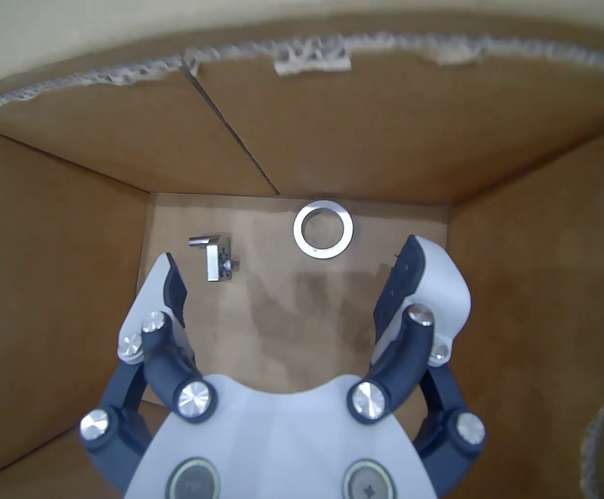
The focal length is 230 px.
* **depth reading for the bracket @ (214, 259):** 197 mm
* **depth reading for the box floor @ (281, 309):** 211 mm
* **depth reading for pixel (331, 94):** 77 mm
* **depth reading for pixel (486, 286):** 136 mm
* **depth reading for pixel (168, 161):** 150 mm
* **depth reading for pixel (482, 264):** 142 mm
* **camera range to pixel (312, 327):** 206 mm
